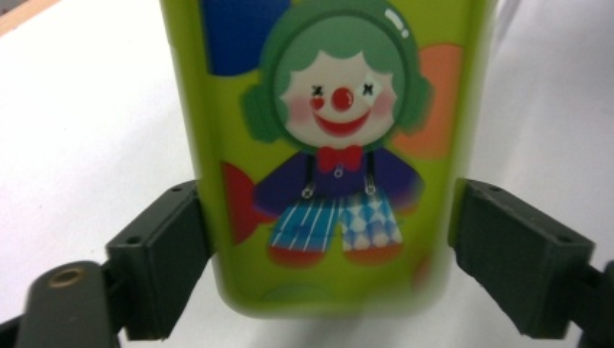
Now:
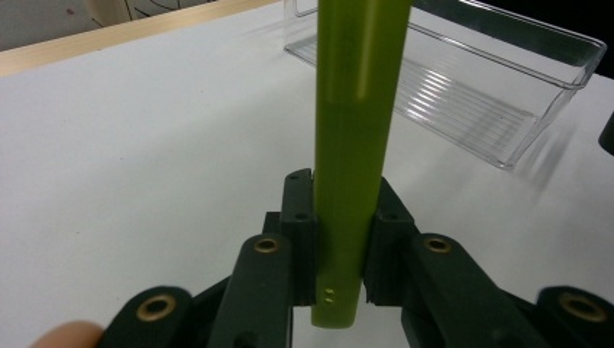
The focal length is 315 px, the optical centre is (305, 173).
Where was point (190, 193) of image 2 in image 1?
[142, 144]
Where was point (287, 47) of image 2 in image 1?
out of view
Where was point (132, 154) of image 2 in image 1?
[78, 124]
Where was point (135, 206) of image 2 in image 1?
[92, 170]
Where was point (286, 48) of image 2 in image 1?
out of view
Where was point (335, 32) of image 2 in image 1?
moved
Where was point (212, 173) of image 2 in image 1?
[159, 120]
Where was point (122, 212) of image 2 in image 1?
[81, 179]
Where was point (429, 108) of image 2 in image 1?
out of view
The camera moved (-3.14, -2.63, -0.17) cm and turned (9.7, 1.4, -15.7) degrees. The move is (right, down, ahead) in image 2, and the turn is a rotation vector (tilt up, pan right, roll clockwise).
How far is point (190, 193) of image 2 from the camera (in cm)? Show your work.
Match in image 1: (142, 144)
Lens distortion: small
Corrected for the turn = (142, 144) rotated by (-9.7, -1.4, 15.7) degrees = (141, 153)
Shift in x = 141 - 190 = -49 px
Pixels from centre = 141 - 305 = -164 px
Depth = (focal length * move right - pixels from centre * move ahead) / shift = (315 * (-3.14) - (-164) * (-0.17)) / (-49) = (-989.1 - 27.88) / (-49) = -1016.98 / (-49) = 20.8 cm
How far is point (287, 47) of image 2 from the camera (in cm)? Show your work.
Match in image 1: out of view, so can't triangulate
Estimated depth: about 33.9 cm
